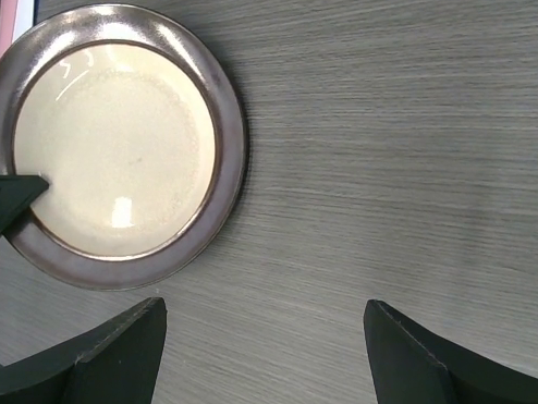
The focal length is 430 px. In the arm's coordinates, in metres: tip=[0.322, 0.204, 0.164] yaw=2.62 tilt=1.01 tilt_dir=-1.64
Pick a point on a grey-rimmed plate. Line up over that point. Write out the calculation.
Grey-rimmed plate: pixel (69, 32)
Spot straight below the gripper: (396, 284)
Offset right in the image: about -0.235 m
Offset up in the image: about 0.192 m
Image right, in the arm's axes = (cos(yaw), sin(yaw)) = (cos(2.62), sin(2.62)) = (-0.867, 0.498)
Image up, in the arm's axes = (-sin(yaw), cos(yaw)) = (-0.498, -0.867)
Move = offset right * image right + offset up * image up = -0.235 * (-0.867, 0.498) + 0.192 * (-0.498, -0.867) = (0.108, -0.283) m
New position = tip + move = (0.322, 0.204) + (0.108, -0.283) = (0.430, -0.079) m
Distance to move = sqrt(0.108^2 + (-0.283)^2) = 0.303 m
Already lined up (within 0.02 m)? 0.303 >= 0.02, so no
